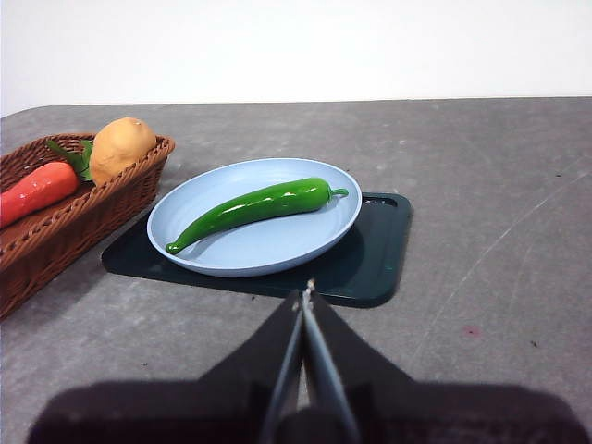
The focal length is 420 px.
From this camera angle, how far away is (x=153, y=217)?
1.266 ft

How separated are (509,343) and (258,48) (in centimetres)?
63.6

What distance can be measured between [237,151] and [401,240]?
316 mm

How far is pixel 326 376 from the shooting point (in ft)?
0.293

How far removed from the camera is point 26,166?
1.600 feet

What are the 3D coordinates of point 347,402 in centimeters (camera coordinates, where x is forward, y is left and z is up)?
(7.2, -0.8, -3.1)

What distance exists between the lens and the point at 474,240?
357 millimetres

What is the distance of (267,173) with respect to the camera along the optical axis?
0.465 metres

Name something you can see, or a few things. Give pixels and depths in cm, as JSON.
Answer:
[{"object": "plate", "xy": [231, 254], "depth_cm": 36.5}]

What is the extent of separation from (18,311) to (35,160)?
23.3cm

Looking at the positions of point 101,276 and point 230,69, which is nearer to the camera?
point 101,276

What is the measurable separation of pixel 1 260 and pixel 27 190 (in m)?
0.172

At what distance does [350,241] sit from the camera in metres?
0.371

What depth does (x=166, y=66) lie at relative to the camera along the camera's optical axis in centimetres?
79.8

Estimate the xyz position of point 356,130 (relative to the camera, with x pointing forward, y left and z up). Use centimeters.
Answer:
(61.2, -7.8, 13.2)

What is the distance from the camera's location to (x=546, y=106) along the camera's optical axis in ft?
2.000

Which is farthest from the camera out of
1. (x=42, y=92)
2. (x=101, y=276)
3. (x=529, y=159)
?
(x=42, y=92)

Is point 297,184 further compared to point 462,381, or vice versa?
point 297,184
